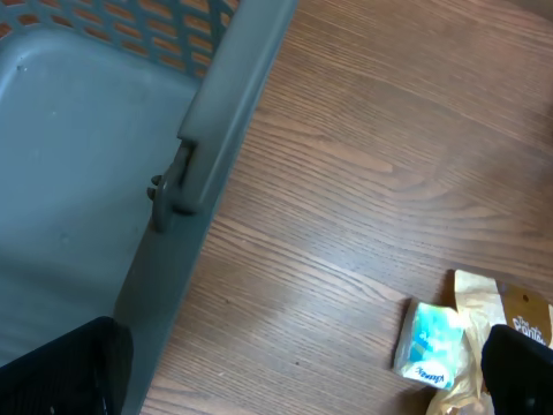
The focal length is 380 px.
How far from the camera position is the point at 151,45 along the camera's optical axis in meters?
0.356

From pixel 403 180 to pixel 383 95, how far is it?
3.88 inches

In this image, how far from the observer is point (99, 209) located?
37.7 centimetres

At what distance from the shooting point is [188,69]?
37.1cm

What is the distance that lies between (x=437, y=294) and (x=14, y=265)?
416 millimetres

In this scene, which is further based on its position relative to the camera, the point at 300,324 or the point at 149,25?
the point at 300,324

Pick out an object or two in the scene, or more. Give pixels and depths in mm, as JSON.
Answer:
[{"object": "grey basket", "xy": [48, 173], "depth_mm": 379}]

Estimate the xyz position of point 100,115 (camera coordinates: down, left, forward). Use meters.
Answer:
(-0.092, 0.176, 0.390)

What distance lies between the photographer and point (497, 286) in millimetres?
365

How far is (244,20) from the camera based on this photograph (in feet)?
0.596

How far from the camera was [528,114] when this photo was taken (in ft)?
1.358

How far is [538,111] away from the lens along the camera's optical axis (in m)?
0.415

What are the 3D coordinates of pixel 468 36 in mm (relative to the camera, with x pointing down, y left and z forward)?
(-202, -227, 424)

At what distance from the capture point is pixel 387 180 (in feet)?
1.297

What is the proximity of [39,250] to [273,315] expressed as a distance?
23.1cm

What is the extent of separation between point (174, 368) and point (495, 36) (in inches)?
20.09

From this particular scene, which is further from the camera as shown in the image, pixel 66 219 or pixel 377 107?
pixel 377 107
